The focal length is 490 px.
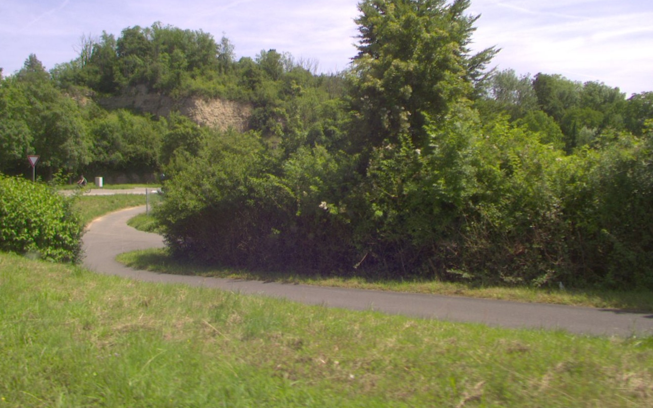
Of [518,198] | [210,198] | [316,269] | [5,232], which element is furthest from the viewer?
[210,198]

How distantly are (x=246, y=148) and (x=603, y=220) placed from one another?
10.2 metres

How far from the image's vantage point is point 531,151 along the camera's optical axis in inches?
499

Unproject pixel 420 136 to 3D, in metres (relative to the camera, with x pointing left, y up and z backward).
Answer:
(-2.69, 1.88, -14.40)

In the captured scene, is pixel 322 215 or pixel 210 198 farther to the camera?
pixel 210 198

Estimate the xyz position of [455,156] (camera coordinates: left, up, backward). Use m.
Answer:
(-3.32, 1.19, -12.99)

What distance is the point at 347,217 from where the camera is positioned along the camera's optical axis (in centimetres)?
1329

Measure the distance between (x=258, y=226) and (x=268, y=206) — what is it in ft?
8.70

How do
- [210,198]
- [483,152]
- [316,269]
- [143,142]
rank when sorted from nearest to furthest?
[483,152], [316,269], [210,198], [143,142]

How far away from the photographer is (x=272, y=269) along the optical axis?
1419 cm

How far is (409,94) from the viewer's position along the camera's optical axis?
12993 millimetres

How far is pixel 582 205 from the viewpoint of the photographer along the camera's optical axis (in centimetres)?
1069

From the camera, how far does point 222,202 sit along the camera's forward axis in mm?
15299

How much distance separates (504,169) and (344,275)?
15.5 ft

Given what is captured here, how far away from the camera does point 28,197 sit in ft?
34.0

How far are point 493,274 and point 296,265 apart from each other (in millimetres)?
5189

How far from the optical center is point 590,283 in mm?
10281

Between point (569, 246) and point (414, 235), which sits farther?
point (414, 235)

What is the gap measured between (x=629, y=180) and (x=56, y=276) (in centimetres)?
1033

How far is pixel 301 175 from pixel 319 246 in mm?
2011

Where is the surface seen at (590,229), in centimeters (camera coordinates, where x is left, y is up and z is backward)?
(-520, -48, -1027)

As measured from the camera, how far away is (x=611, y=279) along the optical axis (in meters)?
9.55
